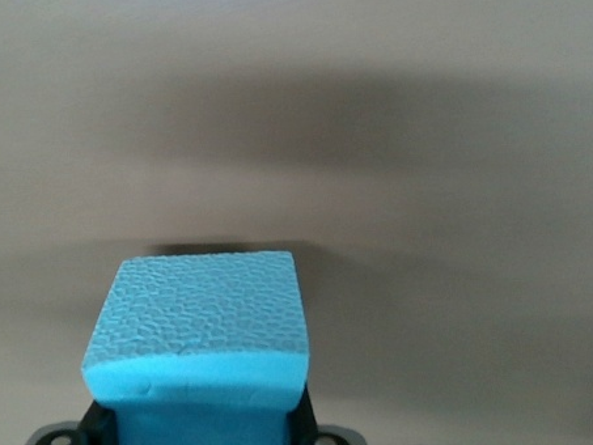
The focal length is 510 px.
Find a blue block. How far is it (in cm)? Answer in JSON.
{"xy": [197, 355], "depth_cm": 12.8}
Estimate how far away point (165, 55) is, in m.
0.176
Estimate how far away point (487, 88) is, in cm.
17.6
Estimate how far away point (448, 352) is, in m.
0.220
